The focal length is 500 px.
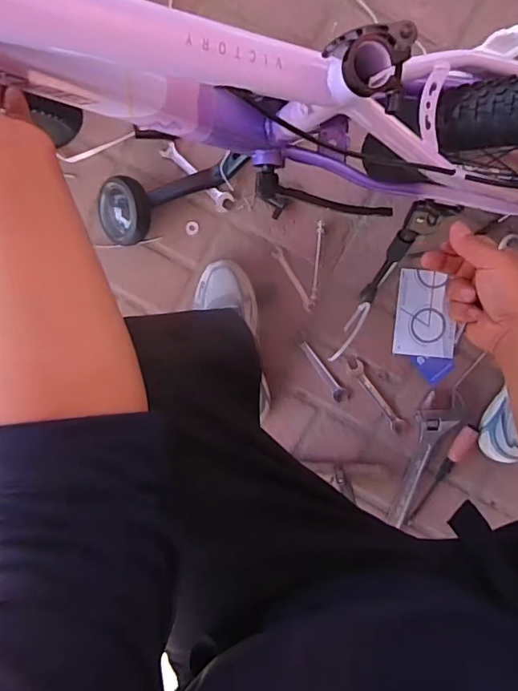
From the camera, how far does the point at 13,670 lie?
0.24m

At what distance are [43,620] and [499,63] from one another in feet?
1.73

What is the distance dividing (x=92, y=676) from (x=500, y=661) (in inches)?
11.14

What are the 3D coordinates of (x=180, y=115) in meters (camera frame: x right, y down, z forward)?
(-0.073, -0.215, 0.471)

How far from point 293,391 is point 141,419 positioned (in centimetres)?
57.5

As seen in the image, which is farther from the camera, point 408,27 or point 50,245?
point 408,27

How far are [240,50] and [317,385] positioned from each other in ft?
1.95

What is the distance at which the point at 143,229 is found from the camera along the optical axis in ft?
2.65

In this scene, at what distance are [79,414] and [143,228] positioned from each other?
55.8cm

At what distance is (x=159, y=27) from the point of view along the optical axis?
13.31 inches

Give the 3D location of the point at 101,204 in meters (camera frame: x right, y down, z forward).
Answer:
(-0.257, -0.229, 0.822)

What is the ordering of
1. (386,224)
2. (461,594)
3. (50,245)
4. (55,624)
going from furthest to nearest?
(386,224)
(461,594)
(50,245)
(55,624)

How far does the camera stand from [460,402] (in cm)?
84.5

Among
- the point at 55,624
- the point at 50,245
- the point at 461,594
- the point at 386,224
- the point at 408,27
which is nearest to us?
the point at 55,624

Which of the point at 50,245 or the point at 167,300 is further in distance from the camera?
the point at 167,300

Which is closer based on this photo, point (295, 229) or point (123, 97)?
point (123, 97)

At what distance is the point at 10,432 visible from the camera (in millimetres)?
290

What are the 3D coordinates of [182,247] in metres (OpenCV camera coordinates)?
(-0.131, -0.168, 0.864)

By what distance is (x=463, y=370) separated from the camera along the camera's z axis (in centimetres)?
83.8

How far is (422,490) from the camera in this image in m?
0.86

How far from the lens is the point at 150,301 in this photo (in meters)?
0.87

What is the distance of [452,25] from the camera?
79.8 centimetres

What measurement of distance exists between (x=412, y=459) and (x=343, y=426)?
0.420ft
